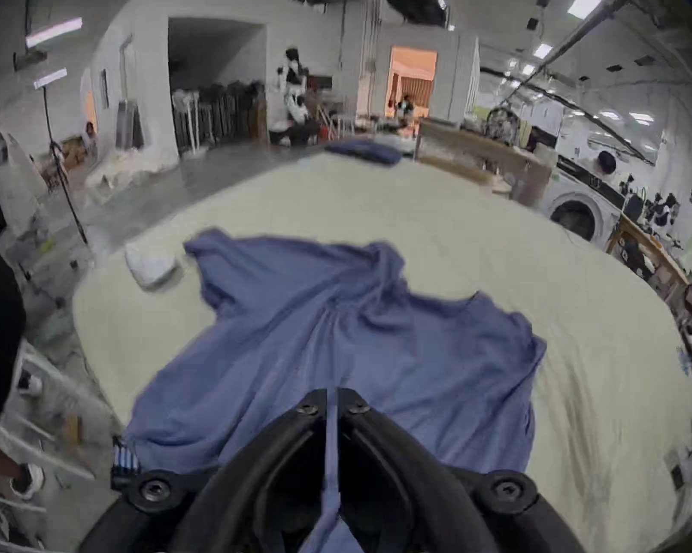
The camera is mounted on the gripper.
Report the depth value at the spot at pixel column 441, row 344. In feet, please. 0.9 ft
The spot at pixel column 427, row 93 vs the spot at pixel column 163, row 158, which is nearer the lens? the spot at pixel column 163, row 158
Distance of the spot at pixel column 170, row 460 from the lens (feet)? 0.4 ft
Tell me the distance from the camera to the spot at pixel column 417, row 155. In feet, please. 5.4 ft
